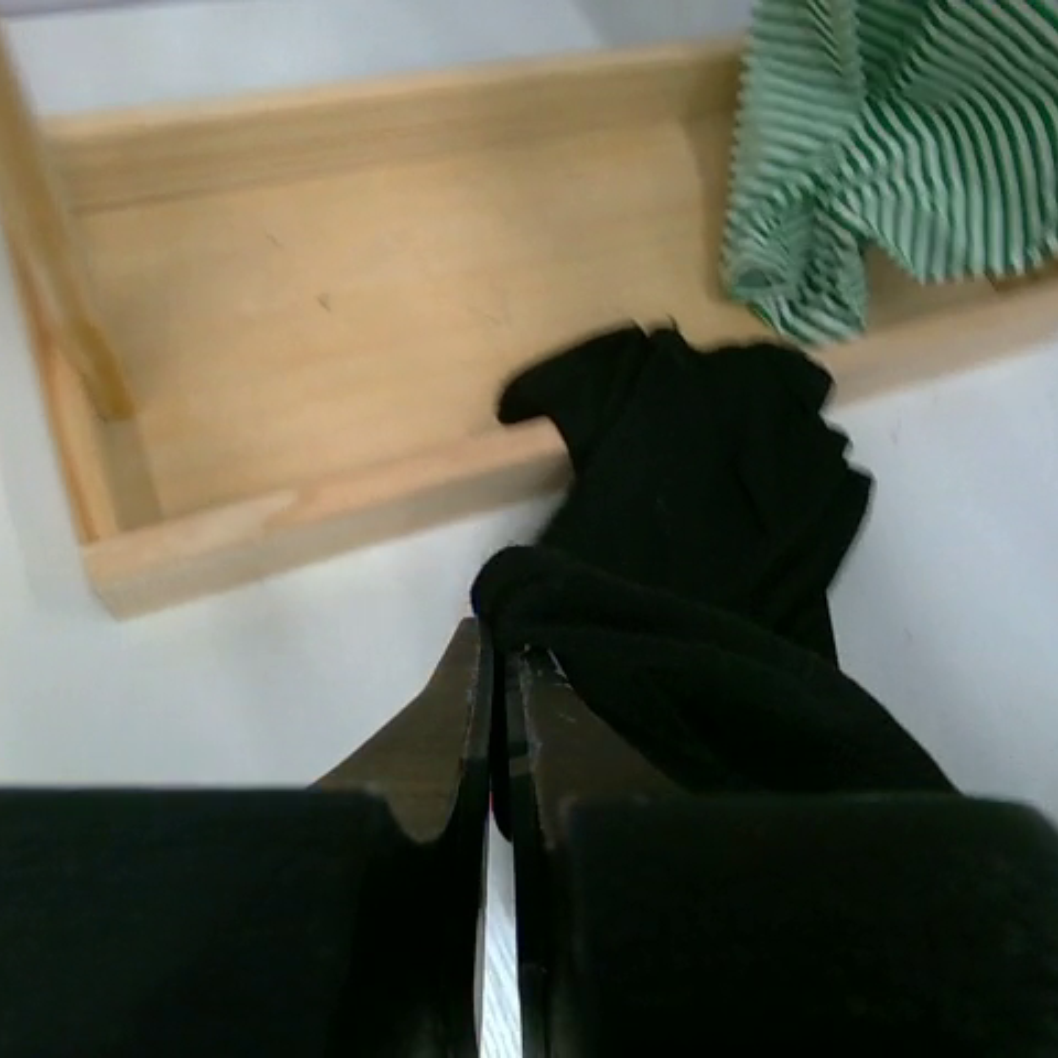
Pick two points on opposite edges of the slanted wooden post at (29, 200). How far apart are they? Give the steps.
Actual size ~ 2.1 cm
Edge pixels: (0, 214), (59, 188)
Size in the image = sqrt((59 - 0)**2 + (214 - 188)**2) = 64 px
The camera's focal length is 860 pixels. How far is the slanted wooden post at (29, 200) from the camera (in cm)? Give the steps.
Distance = focal length * actual size / size in the image = 860 * 2.1 / 64 = 28.2 cm
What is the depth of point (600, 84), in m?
0.504
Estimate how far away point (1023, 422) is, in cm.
52.1
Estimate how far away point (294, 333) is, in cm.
43.8
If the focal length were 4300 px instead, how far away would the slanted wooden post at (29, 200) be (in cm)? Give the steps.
Distance = focal length * actual size / size in the image = 4300 * 2.1 / 64 = 141.1 cm
